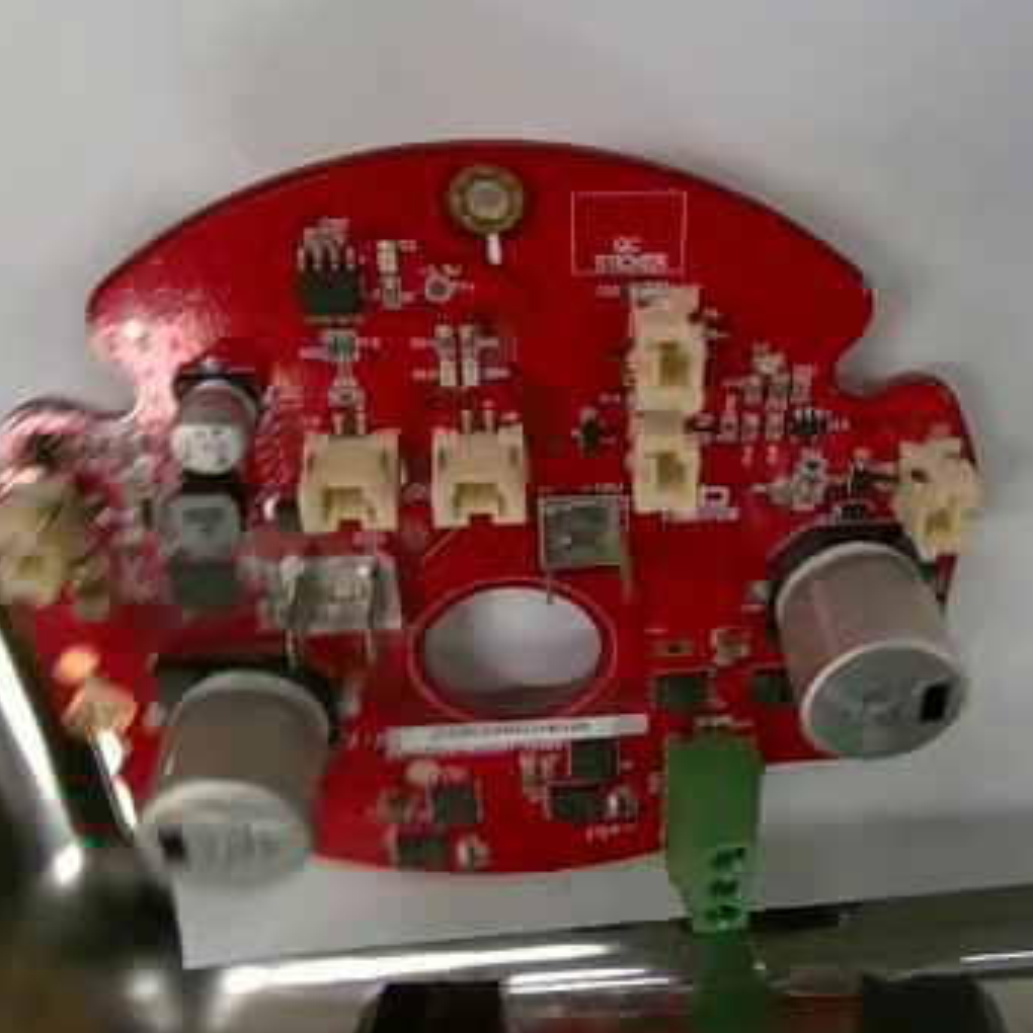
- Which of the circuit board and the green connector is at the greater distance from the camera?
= green connector
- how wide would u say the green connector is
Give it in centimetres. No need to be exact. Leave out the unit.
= 1
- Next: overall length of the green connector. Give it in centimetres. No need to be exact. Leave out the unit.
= 2
